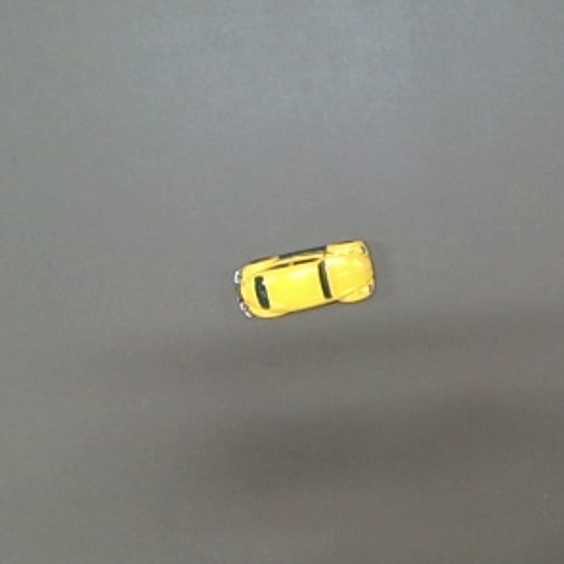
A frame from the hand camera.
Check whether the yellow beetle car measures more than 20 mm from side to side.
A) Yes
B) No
A) Yes
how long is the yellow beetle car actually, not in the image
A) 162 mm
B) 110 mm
B) 110 mm
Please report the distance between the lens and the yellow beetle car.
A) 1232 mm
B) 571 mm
B) 571 mm
